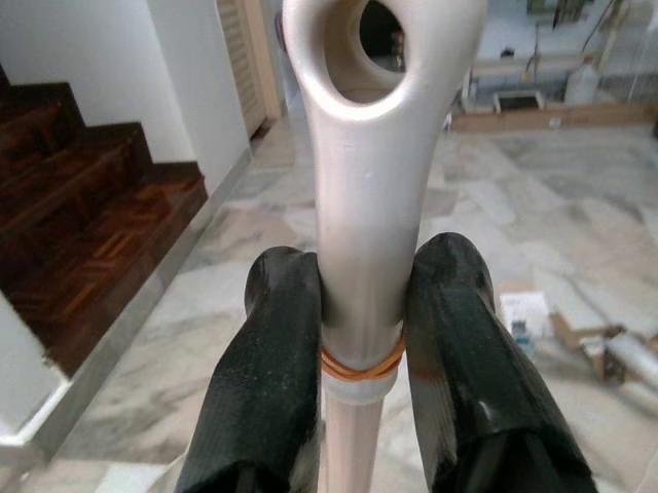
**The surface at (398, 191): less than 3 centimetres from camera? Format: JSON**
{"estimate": false}

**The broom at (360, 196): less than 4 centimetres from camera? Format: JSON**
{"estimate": false}

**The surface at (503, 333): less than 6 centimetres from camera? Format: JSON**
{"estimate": false}

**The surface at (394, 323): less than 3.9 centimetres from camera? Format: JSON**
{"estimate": false}

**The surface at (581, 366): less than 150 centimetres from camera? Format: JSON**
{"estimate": true}

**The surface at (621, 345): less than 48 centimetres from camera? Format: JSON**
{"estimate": false}

